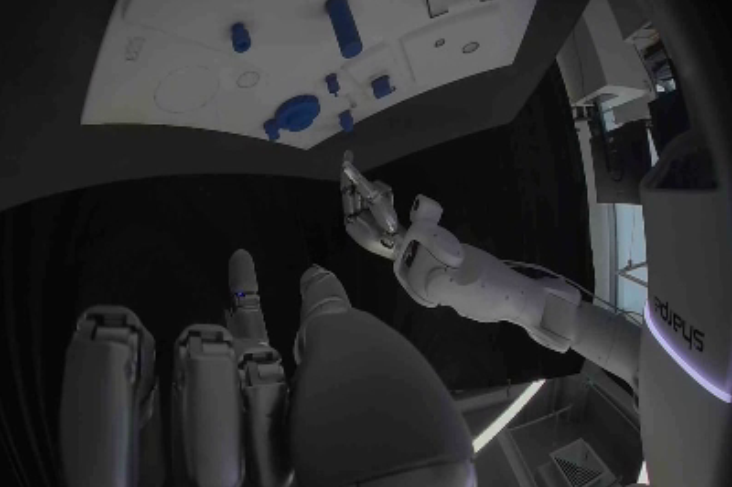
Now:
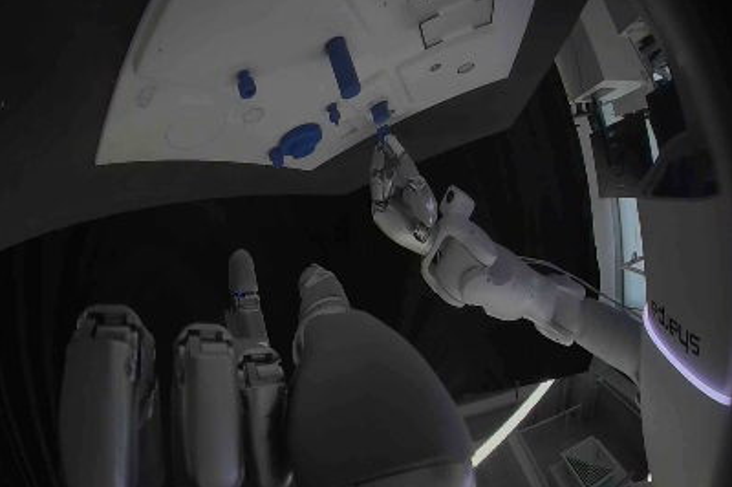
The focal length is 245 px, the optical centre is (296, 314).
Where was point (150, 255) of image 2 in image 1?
[141, 234]
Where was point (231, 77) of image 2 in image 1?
[225, 31]
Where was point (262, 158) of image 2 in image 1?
[257, 130]
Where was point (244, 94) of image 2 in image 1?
[238, 48]
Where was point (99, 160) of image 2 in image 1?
[85, 119]
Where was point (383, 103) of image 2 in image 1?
[384, 78]
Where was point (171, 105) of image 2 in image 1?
[161, 60]
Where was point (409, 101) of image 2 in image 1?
[411, 79]
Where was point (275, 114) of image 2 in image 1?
[271, 80]
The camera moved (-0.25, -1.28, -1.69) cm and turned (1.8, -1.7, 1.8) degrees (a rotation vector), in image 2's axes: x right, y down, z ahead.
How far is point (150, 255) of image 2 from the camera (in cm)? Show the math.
Match in image 1: (141, 234)
Lens distortion: too large to triangulate
Depth: about 69.4 cm
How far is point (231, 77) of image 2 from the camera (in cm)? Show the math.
Match in image 1: (225, 31)
Lens distortion: too large to triangulate
Depth: about 14.7 cm
